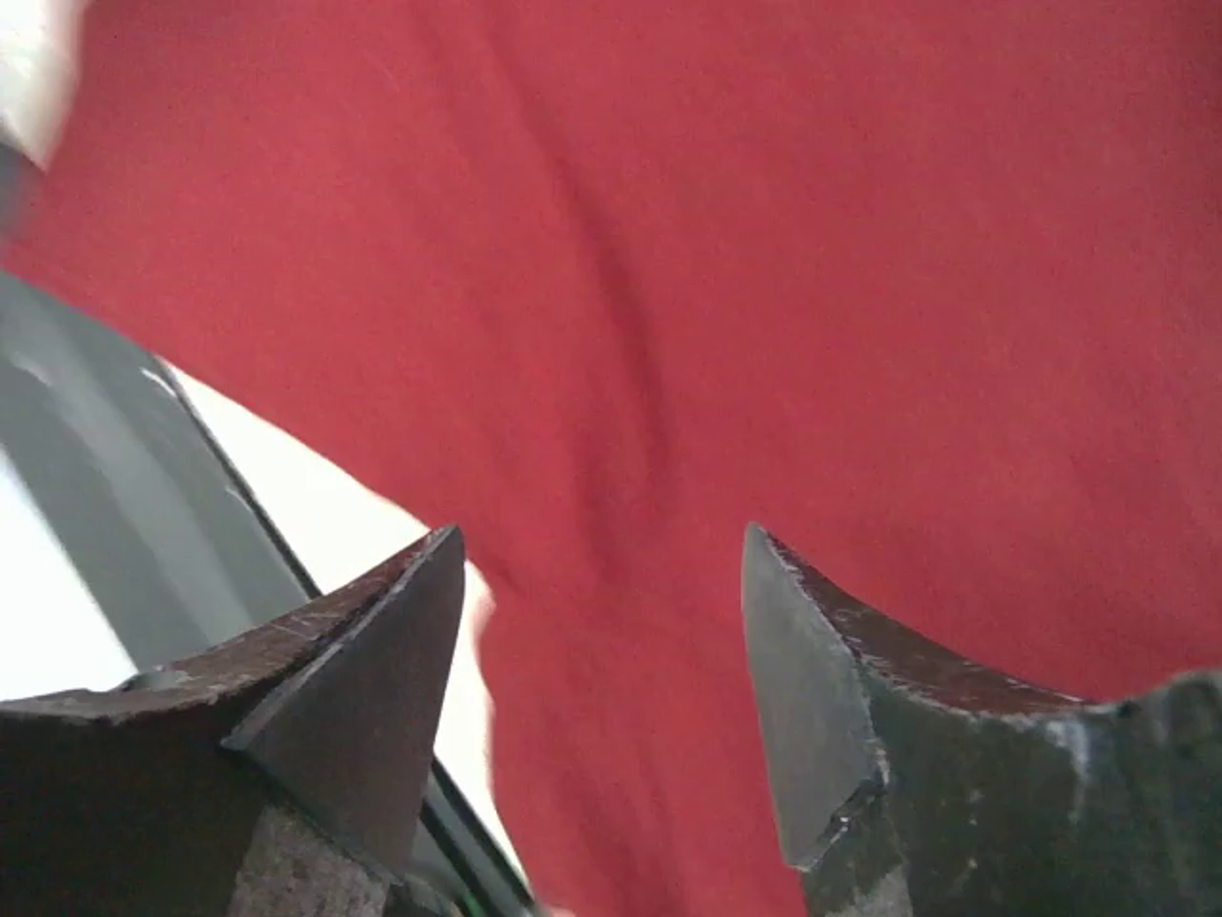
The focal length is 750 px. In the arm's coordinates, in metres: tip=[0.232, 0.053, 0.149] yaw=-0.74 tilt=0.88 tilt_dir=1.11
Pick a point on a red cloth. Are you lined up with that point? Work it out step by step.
Red cloth: at (621, 281)
Going straight down, the gripper lands at: (736, 489)
Offset right in the picture: about -0.045 m
Offset up in the picture: about 0.079 m
Picture right, in the arm's axes = (cos(yaw), sin(yaw)) = (cos(-0.74), sin(-0.74)) = (0.738, -0.674)
Picture up, in the arm's axes = (-sin(yaw), cos(yaw)) = (0.674, 0.738)
Move = offset right * picture right + offset up * picture up = -0.045 * (0.738, -0.674) + 0.079 * (0.674, 0.738) = (0.020, 0.089) m
New position = tip + move = (0.232, 0.053) + (0.020, 0.089) = (0.252, 0.142) m
Length of the move = sqrt(0.020^2 + 0.089^2) = 0.091 m
Lined up (within 0.02 m)? 0.091 >= 0.02, so no
